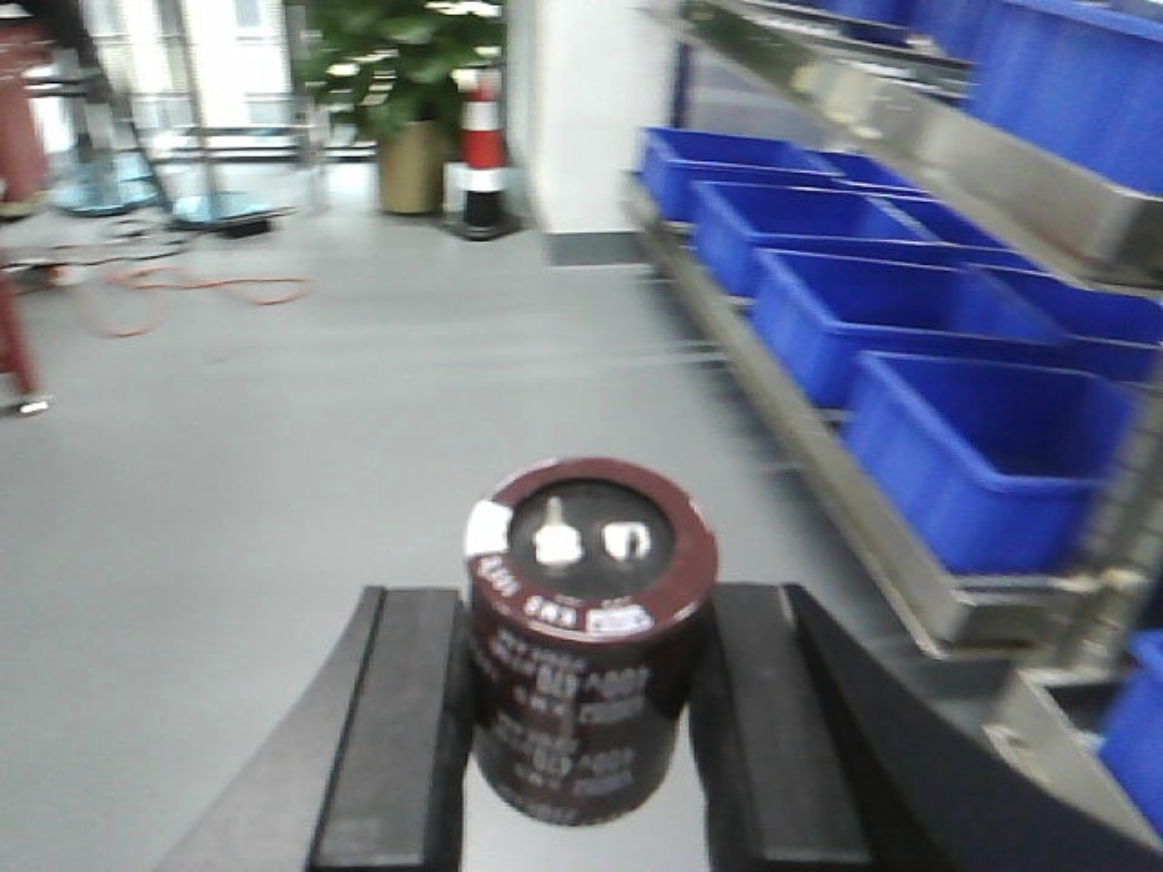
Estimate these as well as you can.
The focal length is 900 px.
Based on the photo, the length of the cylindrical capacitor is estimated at 58 millimetres.
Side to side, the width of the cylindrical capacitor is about 31 millimetres.
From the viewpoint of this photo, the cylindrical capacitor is 109 millimetres away.
